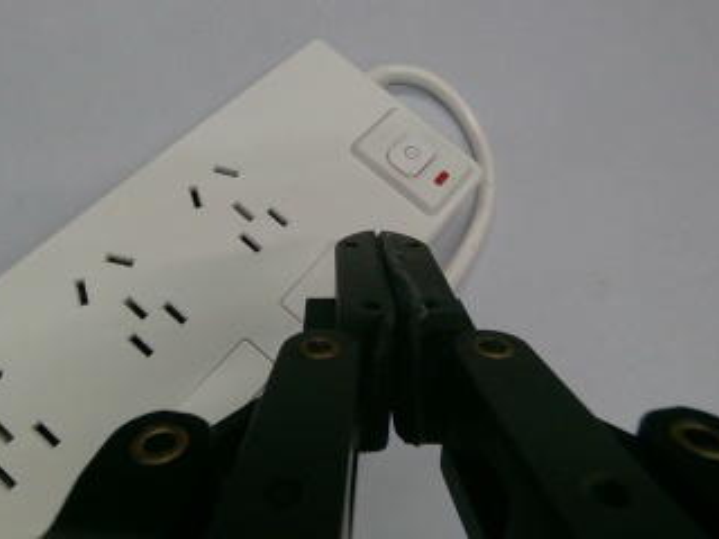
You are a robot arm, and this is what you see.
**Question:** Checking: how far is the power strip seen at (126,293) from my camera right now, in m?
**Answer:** Around 0.139 m.

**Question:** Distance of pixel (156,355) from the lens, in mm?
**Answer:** Around 134 mm.

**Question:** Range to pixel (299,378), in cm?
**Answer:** Around 6.7 cm.

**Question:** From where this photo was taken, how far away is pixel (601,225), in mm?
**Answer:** Around 215 mm.

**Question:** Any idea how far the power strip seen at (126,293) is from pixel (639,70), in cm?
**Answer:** Around 26.9 cm.

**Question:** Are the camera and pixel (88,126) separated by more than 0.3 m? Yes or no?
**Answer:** No.

